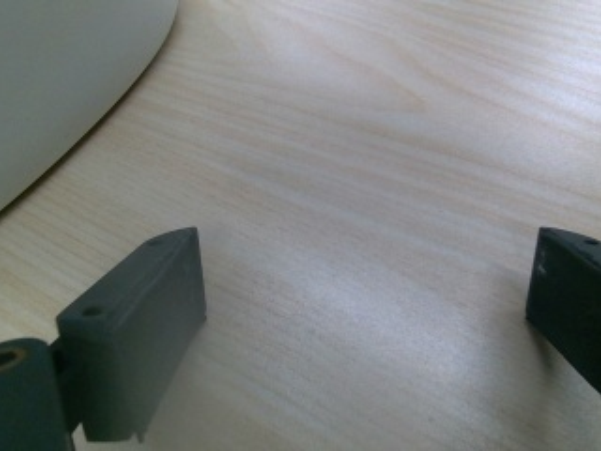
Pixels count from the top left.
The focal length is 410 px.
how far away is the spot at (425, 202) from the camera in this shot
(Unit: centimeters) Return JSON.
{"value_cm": 12.0}
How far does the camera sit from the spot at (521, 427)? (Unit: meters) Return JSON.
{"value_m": 0.090}
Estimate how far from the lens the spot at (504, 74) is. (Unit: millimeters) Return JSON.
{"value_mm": 143}
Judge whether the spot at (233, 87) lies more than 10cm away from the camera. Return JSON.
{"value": true}
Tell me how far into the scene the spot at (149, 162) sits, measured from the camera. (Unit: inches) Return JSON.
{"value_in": 5.2}
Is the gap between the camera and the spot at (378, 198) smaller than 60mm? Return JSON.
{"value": false}
